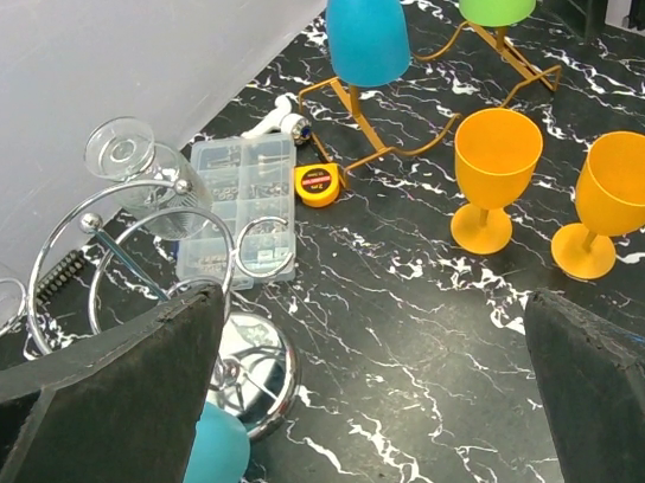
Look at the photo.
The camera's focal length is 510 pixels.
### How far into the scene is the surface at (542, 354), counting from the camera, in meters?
Roughly 0.129 meters

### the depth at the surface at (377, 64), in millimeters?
Roughly 507 millimeters

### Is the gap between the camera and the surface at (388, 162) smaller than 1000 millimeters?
Yes

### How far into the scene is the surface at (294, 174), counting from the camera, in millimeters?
Roughly 678 millimeters

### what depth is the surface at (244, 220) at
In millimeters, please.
Roughly 629 millimeters

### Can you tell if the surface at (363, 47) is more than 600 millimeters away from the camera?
No

